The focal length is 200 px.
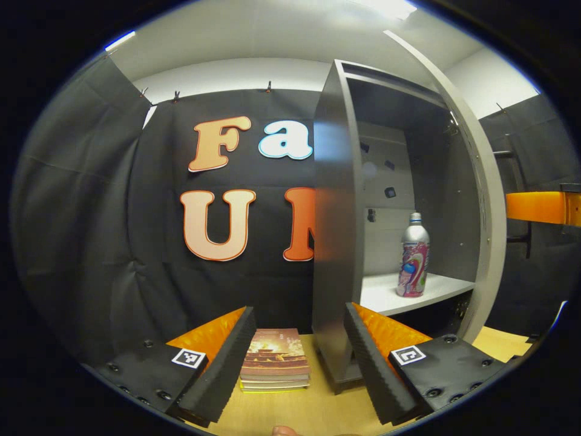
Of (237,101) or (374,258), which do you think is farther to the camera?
(237,101)

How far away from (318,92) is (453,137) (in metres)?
0.75

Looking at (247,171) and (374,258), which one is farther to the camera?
(247,171)

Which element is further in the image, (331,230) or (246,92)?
(246,92)

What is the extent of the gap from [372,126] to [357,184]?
52.2 cm

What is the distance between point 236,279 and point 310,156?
633mm

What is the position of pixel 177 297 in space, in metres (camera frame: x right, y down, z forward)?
(-0.528, 0.408, 0.720)

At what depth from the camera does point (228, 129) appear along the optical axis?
2.533 feet

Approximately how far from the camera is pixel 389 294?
37.1 cm

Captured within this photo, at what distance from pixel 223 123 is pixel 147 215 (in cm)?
57.8

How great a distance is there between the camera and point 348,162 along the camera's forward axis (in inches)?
12.06

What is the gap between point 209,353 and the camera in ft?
0.24

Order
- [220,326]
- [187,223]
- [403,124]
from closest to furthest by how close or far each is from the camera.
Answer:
1. [220,326]
2. [403,124]
3. [187,223]

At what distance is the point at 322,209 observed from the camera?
510 mm

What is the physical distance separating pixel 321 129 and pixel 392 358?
583mm

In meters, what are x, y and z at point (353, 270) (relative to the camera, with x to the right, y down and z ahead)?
(0.096, 0.091, 0.281)

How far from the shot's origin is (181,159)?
741 mm

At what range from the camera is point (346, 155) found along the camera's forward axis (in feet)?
1.03

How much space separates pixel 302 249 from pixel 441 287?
19.50 inches

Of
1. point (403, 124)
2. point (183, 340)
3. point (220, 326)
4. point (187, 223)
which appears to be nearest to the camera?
point (183, 340)

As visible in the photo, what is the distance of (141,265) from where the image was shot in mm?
647

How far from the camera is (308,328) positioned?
71.0 cm

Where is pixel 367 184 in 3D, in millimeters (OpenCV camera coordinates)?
(252, -125, 602)
